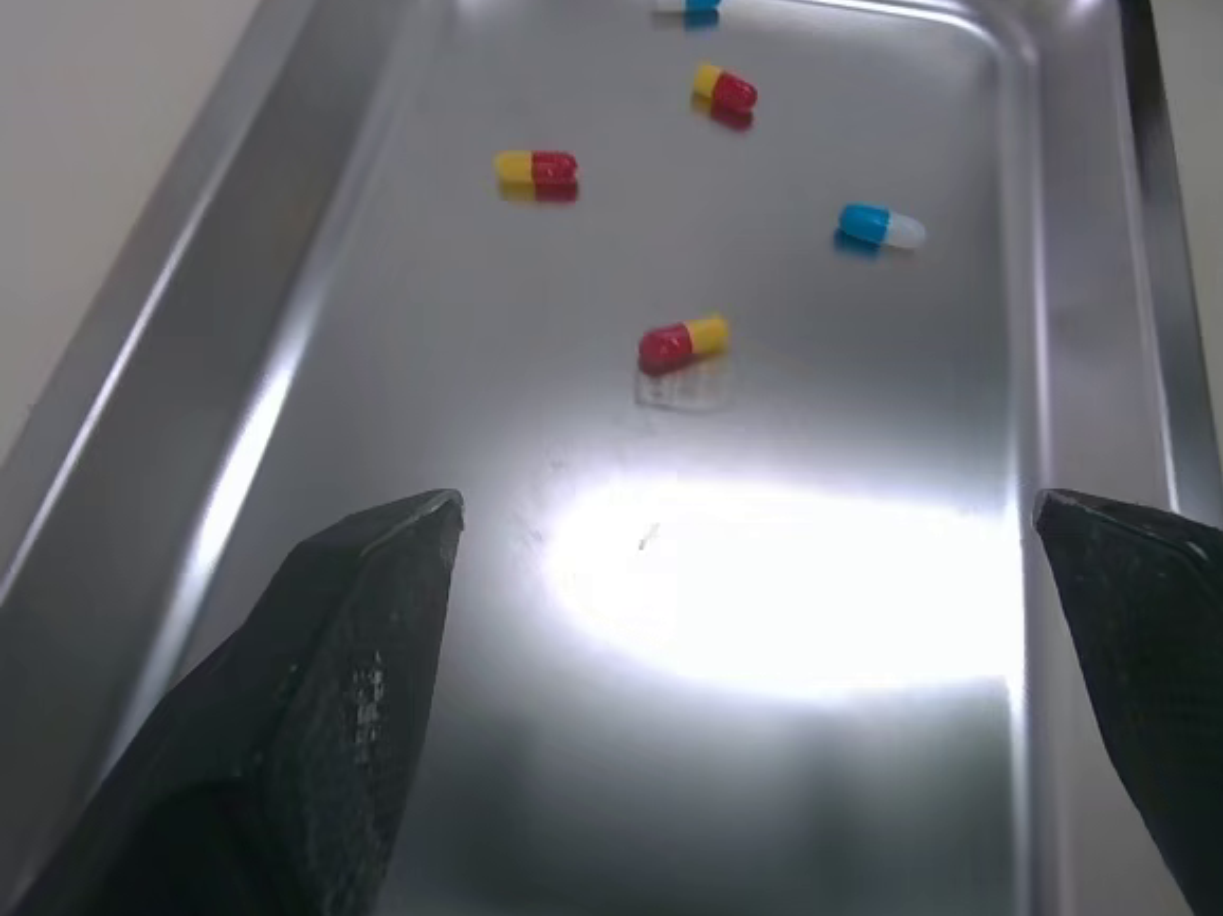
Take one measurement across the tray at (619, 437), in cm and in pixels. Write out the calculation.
Actual size ≈ 21.7 cm
Edge pixels: (24, 437), (1213, 437)
Size in pixels = 1213 - 24 = 1189 px
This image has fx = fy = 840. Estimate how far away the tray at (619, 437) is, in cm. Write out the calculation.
Depth = focal length * actual size / size in pixels = 840 * 21.7 / 1189 = 15.3 cm
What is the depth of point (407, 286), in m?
0.191
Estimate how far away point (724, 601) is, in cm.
16.1
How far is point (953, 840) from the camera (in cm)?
14.2
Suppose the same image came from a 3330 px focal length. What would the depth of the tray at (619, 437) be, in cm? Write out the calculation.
Depth = focal length * actual size / size in pixels = 3330 * 21.7 / 1189 = 60.8 cm
